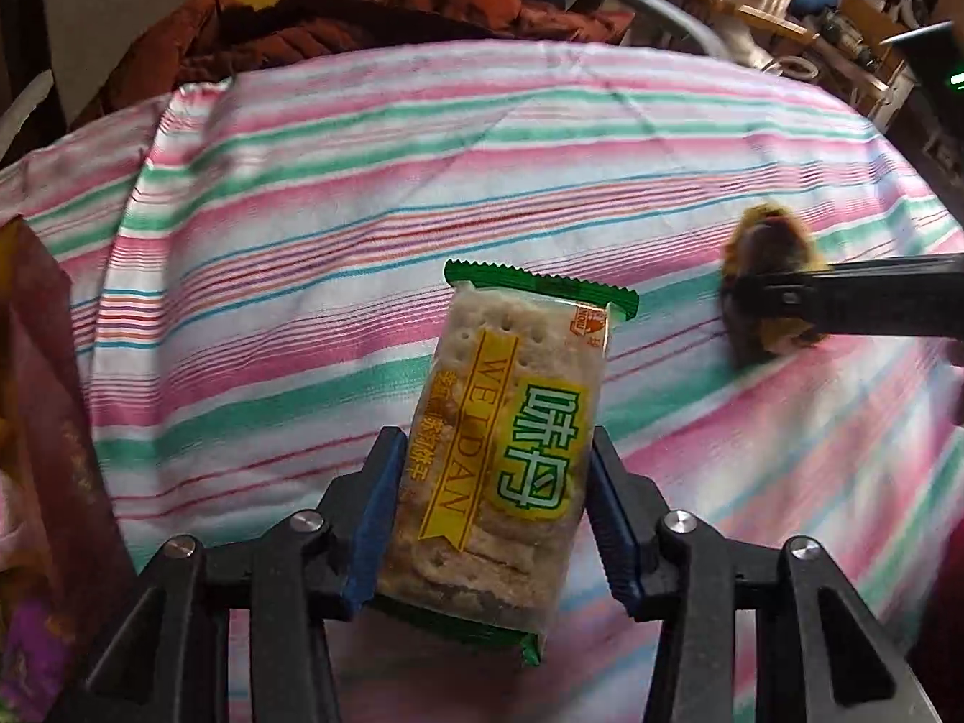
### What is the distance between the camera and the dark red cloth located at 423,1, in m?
Estimated at 0.394 meters.

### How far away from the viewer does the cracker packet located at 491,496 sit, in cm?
Its depth is about 9.8 centimeters.

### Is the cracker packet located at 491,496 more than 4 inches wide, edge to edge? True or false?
False

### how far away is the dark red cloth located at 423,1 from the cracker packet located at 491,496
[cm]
Roughly 50.0 centimeters in a straight line.

